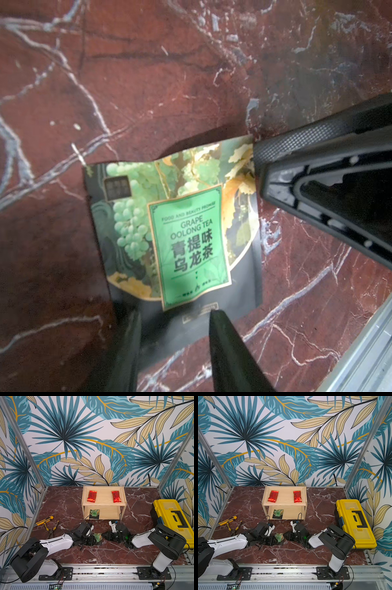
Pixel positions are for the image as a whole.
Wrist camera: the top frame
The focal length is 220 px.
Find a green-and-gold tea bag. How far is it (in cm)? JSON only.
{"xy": [177, 231], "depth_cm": 9.6}
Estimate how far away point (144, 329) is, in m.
0.099
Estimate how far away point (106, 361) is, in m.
0.066
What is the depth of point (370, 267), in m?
0.213
